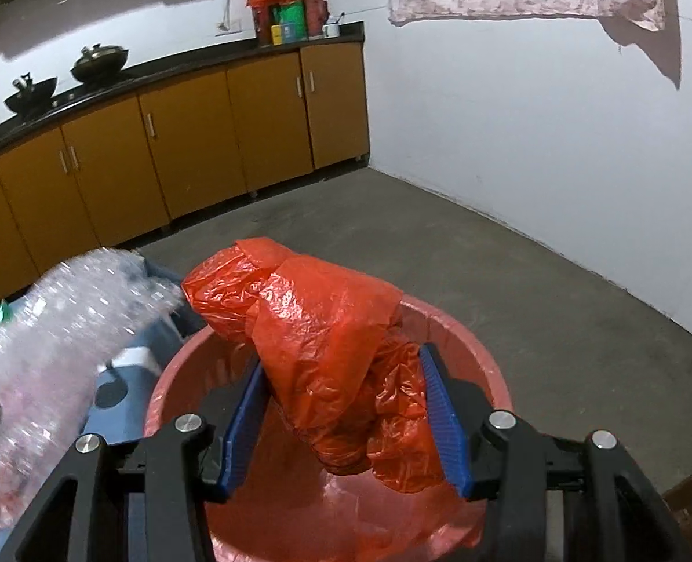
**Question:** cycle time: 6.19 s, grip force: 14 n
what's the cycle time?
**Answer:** 6.19 s

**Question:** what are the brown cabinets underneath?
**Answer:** a dark countertop

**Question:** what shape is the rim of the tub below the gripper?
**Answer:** it's round.

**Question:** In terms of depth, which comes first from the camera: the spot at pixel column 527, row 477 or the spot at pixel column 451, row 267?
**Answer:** the spot at pixel column 527, row 477

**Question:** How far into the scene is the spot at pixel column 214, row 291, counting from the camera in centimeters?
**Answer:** 12.8 cm

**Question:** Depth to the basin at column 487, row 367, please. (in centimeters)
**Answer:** 25.5 cm

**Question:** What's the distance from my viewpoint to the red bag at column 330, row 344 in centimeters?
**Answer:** 10.3 cm

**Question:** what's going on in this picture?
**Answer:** a two-fingered gripper is holding something crumpled and plastic in a room with a kitchen counter along the back.

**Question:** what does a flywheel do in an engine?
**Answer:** it stores spinning energy to keep the engine turning smoothly.

